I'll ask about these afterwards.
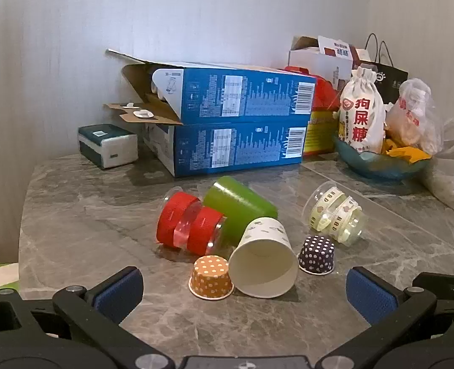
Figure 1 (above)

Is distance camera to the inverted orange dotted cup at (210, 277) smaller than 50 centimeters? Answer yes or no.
yes
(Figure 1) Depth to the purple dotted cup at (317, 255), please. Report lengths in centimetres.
34.8 centimeters or so.
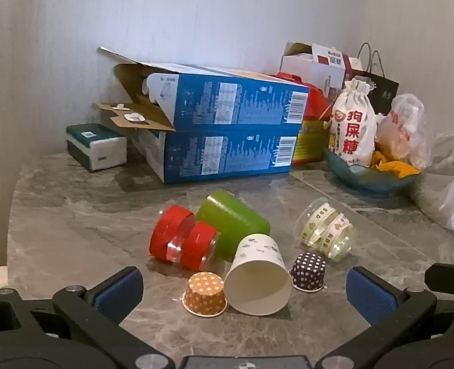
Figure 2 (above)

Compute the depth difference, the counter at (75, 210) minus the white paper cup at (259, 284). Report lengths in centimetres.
Around 15.0 centimeters deeper.
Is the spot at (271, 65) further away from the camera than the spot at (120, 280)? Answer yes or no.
yes
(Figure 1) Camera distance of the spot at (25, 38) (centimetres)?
53.8 centimeters from the camera.
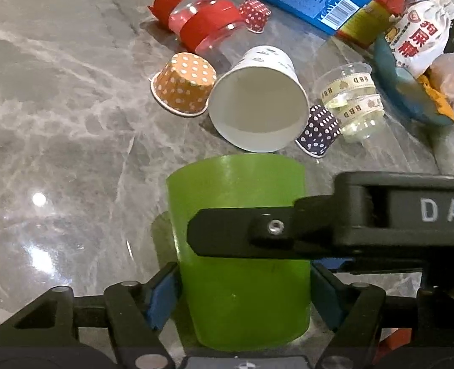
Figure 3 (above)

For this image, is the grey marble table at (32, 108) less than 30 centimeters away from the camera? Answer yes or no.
yes
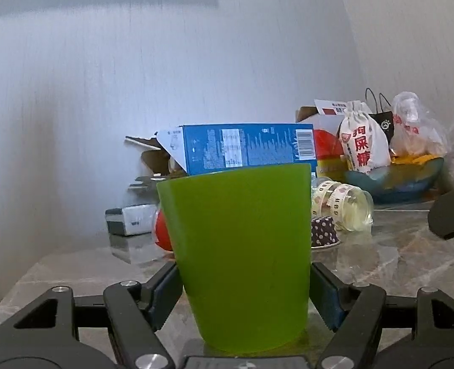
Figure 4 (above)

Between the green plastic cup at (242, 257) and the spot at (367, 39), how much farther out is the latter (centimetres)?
98.9 centimeters more distance.
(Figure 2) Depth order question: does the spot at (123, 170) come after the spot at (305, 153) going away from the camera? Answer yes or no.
no
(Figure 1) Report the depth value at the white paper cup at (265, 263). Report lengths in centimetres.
Close to 30.2 centimeters.
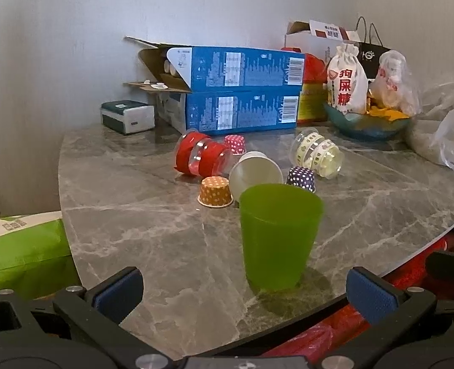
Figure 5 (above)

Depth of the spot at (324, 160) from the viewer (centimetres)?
Somewhere near 49.3 centimeters.
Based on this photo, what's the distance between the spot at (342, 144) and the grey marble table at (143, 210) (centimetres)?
Somewhere around 50.6 centimeters.
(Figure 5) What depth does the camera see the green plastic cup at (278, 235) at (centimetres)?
The camera is 24.4 centimeters from the green plastic cup at (278, 235).
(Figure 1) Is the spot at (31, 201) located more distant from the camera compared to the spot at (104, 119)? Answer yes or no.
no
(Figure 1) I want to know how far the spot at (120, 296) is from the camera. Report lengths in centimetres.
Estimated at 11.1 centimeters.
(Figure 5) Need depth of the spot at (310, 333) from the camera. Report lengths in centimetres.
Estimated at 24.6 centimeters.
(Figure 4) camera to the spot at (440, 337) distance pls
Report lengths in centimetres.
I'd estimate 5.7 centimeters.
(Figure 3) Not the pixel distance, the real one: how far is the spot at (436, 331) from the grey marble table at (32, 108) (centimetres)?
My estimate is 22.0 centimeters.
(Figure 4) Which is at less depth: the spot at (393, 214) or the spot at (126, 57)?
The spot at (393, 214) is the nearer one.
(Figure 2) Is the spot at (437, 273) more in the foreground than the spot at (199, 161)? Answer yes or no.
yes
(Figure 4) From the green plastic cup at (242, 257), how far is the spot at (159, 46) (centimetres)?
It comes to 88.5 centimeters.
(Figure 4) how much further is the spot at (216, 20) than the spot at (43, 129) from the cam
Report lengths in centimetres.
My estimate is 20.9 centimeters.
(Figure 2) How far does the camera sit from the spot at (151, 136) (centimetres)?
Approximately 59.8 centimeters.
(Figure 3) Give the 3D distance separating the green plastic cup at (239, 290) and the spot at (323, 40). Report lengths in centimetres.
I get 52.4 centimeters.
